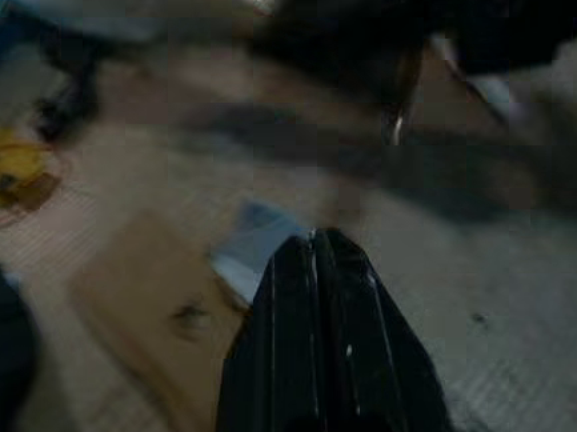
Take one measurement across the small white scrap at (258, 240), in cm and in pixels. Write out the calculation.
Physical size ≈ 3.3 cm
Edge pixels: (224, 282), (282, 212)
Apparent size = √((282 − 224)² + (282 − 212)²) = 91 px
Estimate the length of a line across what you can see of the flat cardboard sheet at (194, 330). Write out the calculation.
Physical size ≈ 3.9 cm
Edge pixels: (134, 377), (233, 302)
Apparent size = √((233 − 134)² + (377 − 302)²) = 124 px
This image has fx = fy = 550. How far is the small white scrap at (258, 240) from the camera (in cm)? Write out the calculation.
Depth = focal length × physical size ÷ apparent size = 550 × 3.3 ÷ 91 = 19.9 cm
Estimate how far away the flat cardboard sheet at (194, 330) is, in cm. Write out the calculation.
Depth = focal length × physical size ÷ apparent size = 550 × 3.9 ÷ 124 = 17.3 cm
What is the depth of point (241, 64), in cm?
25.5
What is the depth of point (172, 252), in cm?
20.0
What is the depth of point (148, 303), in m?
0.189
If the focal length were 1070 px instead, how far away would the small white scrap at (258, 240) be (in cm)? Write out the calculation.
Depth = focal length × physical size ÷ apparent size = 1070 × 3.3 ÷ 91 = 38.8 cm
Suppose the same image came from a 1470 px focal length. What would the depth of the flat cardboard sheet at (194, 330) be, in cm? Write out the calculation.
Depth = focal length × physical size ÷ apparent size = 1470 × 3.9 ÷ 124 = 46.2 cm
